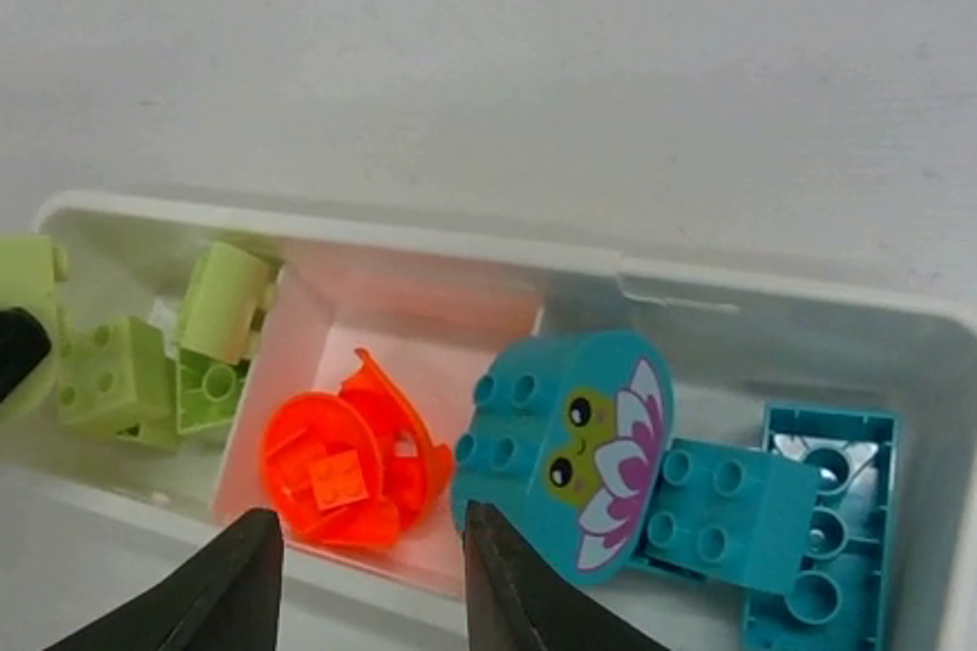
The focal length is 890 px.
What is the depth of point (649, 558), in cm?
22.5
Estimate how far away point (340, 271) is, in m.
0.270
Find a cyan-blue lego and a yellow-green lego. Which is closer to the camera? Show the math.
Cyan-blue lego: pixel (828, 618), depth ≈ 21.1 cm
Yellow-green lego: pixel (231, 282), depth ≈ 27.8 cm
Compare the depths: 21.1 < 27.8
Closer to the camera: cyan-blue lego
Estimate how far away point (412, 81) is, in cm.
32.6
